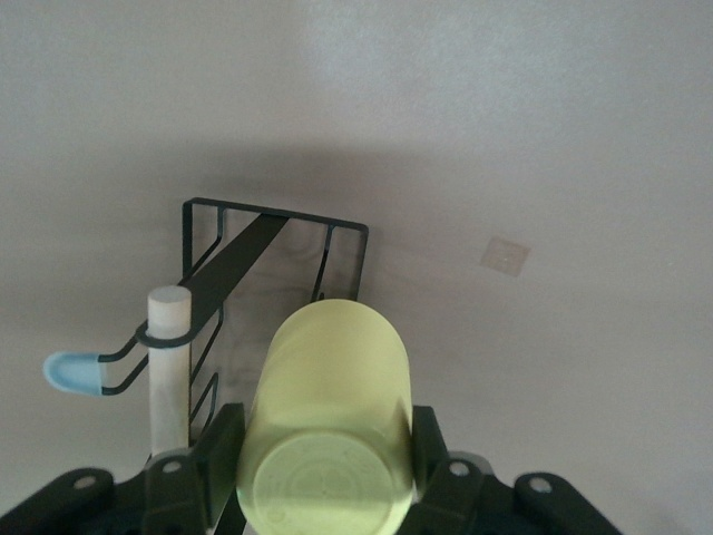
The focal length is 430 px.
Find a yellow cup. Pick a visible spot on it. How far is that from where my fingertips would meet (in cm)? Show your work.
Where the fingertips would meet: pixel (330, 426), depth ~ 16.4 cm
Yellow cup: pixel (325, 456), depth ~ 13.1 cm
Ahead = object depth - fingertip depth = 13.1 - 16.4 = -3.3 cm
Right of the fingertips ~ 0.1 cm
Down from the fingertips ~ -0.3 cm
Total distance = sqrt(ahead**2 + right**2 + down**2) = sqrt((-3.3)**2 + 0.1**2 + (-0.3)**2) = 3.3 cm
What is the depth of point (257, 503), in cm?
13.5
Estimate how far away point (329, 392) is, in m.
0.141
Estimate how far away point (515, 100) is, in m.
0.273
